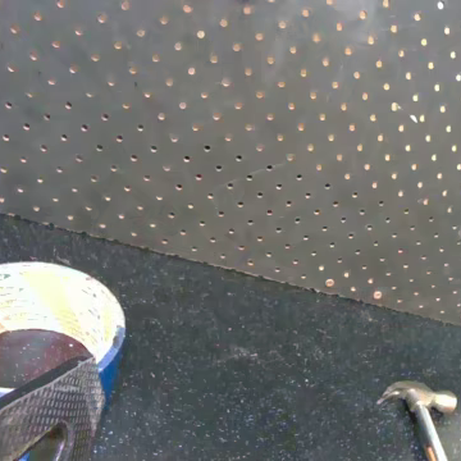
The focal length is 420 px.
(1) Give the along-axis distance from the fingertip plane to the blue tape roll seen at (14, 336). I need it in centimetres. A rough figure will do. Digits only.
Solution: 11
(2) tcp to the hammer seen at (418, 400) along the approach axis, how far
I need it in centimetres. A rough figure will do. Digits only.
Solution: 14
(3) Compute the distance along the gripper's forward axis from the finger tips to the pegboard seen at (269, 153). I need it in centimetres. A rough figure will do. Digits only.
Solution: 25
(4) Compute the up-down displacement of the hammer seen at (418, 400) from the gripper's pointing axis in the gripper's own frame. I need it in centimetres. A rough figure will do. Digits only. Count down as positive.
Solution: +18
(5) In order to align with the pegboard seen at (269, 153), should the arm translate left or right?
Solution: left
(6) how far is the hammer seen at (418, 400) off the gripper centerline, left or right (centimetres)? A rough figure will do. Digits only. Positive means right.
Solution: +9
(7) left or right of the jaws: the blue tape roll seen at (14, 336)
Solution: left
